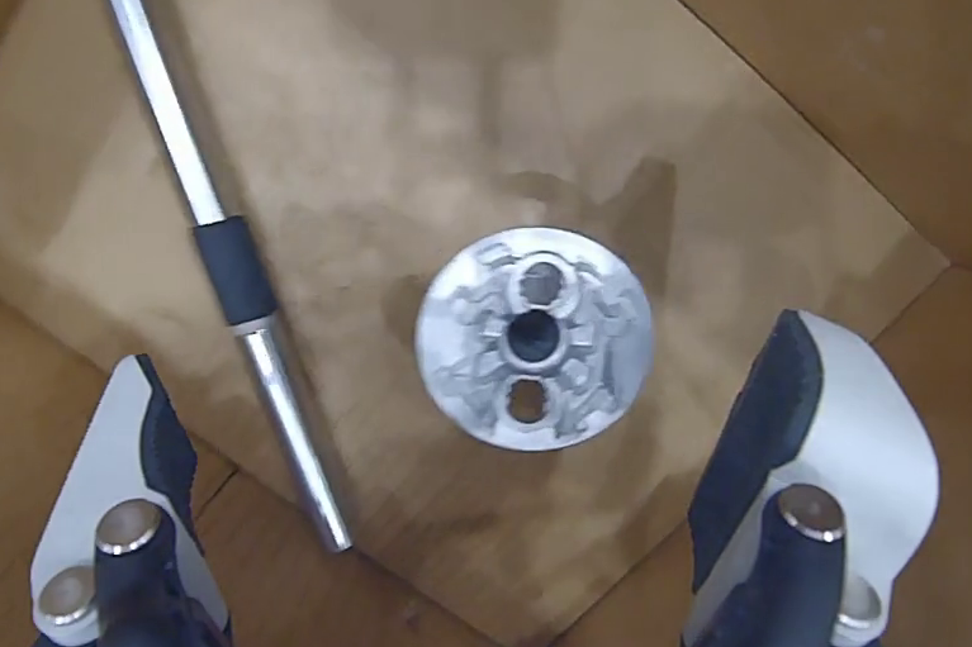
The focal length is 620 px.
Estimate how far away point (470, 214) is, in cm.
20.1
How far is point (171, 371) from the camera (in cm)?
22.1
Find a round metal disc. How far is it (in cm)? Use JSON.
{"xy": [532, 323], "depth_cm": 16.1}
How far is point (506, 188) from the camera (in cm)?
19.8
